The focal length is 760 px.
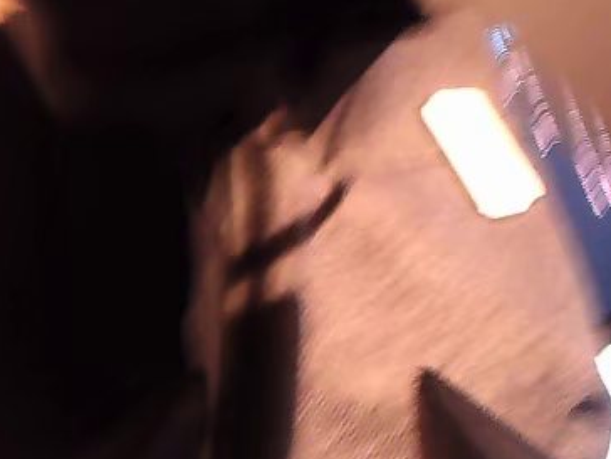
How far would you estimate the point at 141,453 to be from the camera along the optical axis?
9.7cm

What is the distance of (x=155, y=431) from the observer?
0.103 m

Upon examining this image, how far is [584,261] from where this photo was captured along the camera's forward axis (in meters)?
0.575

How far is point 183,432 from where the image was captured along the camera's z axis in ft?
0.356

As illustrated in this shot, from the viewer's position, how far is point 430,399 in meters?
0.117
